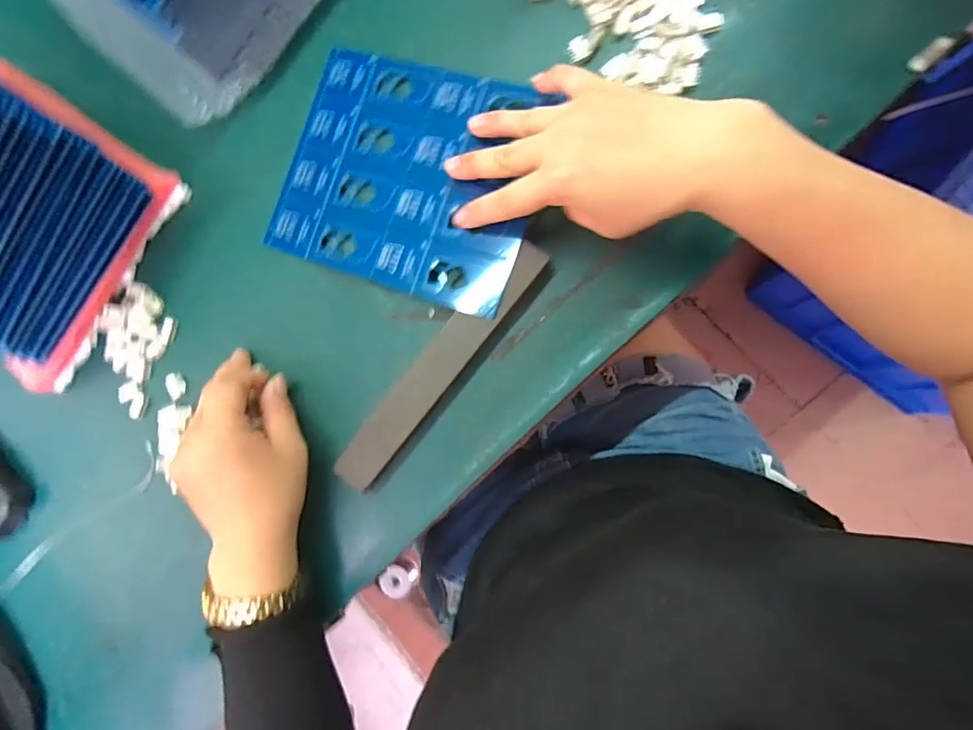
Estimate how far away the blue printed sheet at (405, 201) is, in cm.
35.5
